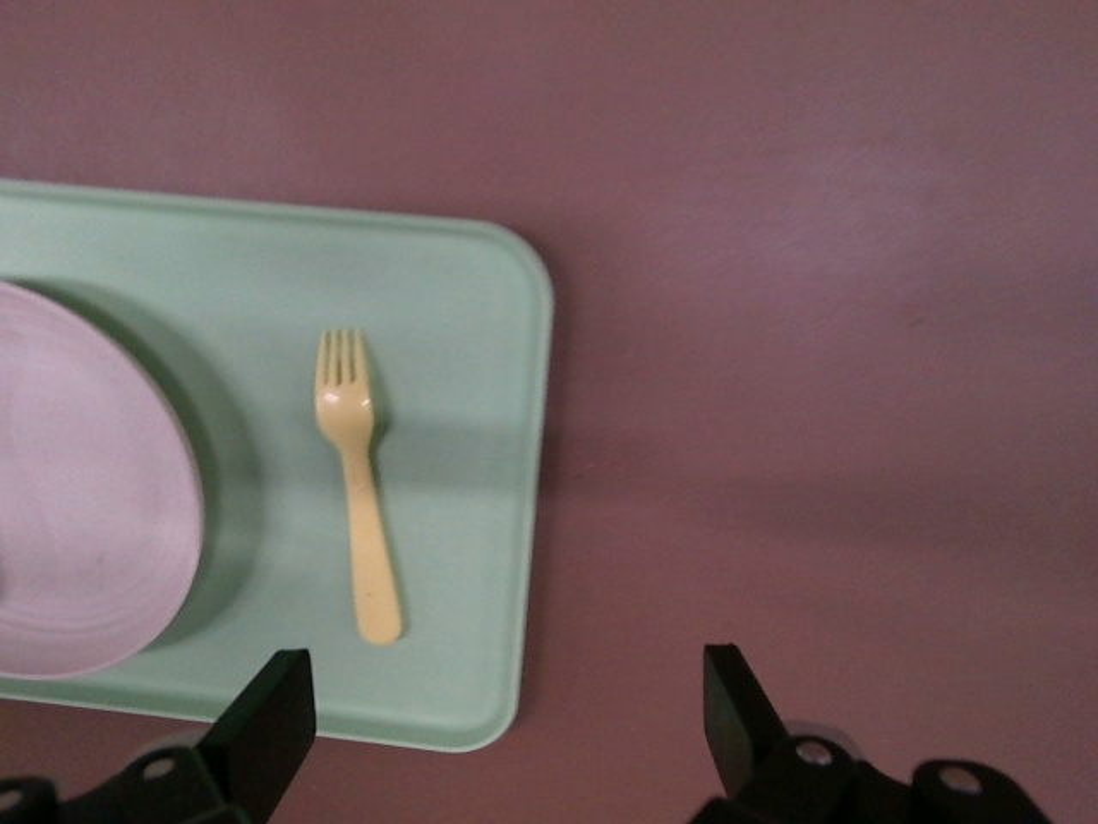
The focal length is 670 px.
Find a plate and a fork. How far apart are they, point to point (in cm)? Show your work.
Plate: at (100, 493), depth ~ 32.6 cm
Fork: at (345, 407), depth ~ 30.5 cm
Offset in the image plane ~ 13.6 cm
Depth offset = 32.6 - 30.5 = 2.1 cm
Straight-line distance = sqrt(offset in the image plane**2 + depth offset**2) = sqrt(13.6**2 + 2.1**2) = 13.8 cm
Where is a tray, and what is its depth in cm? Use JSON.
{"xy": [218, 292], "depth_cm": 29.8}
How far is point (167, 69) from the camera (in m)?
0.277
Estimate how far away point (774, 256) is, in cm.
28.1
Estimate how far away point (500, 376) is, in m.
0.300
